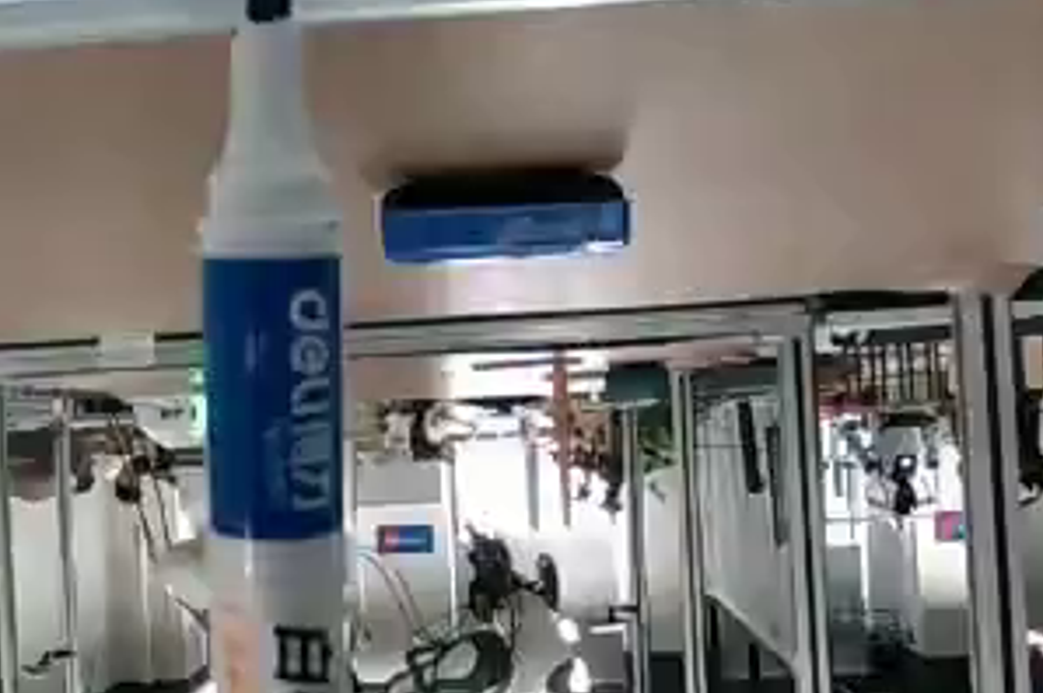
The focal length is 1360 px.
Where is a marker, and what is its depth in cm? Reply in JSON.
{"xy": [278, 614], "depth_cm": 13.1}
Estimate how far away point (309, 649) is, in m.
0.133
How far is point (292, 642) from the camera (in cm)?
13.2
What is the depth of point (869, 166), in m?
0.587
